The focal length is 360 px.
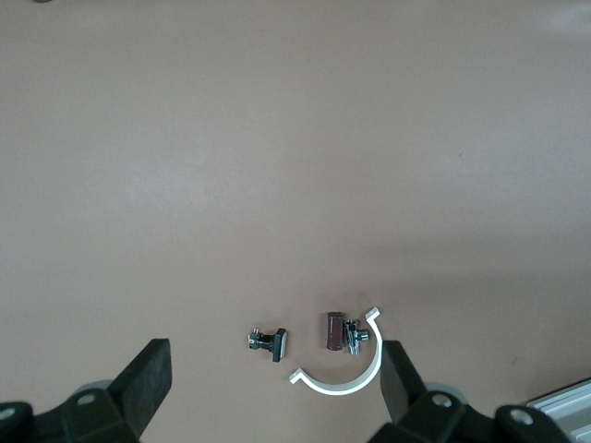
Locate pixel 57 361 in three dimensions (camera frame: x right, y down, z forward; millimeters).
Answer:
(-442, 250, 651)

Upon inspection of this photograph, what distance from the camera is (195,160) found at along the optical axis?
627 millimetres

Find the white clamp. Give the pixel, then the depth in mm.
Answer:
(343, 389), 627 mm

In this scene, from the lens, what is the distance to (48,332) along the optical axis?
25.52 inches

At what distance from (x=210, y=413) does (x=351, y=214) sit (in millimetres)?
444

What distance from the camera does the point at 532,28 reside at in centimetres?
60.7

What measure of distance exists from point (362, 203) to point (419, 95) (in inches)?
8.29

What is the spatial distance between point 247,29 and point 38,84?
381mm

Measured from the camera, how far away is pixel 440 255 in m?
0.630

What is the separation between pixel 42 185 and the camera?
633 mm

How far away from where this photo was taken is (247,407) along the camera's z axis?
650 millimetres

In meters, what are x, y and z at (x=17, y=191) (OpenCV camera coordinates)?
(-0.503, -0.061, 0.634)

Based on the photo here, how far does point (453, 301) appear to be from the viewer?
0.634 meters

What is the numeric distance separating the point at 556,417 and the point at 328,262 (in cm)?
47.6

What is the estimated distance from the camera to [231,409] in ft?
2.136
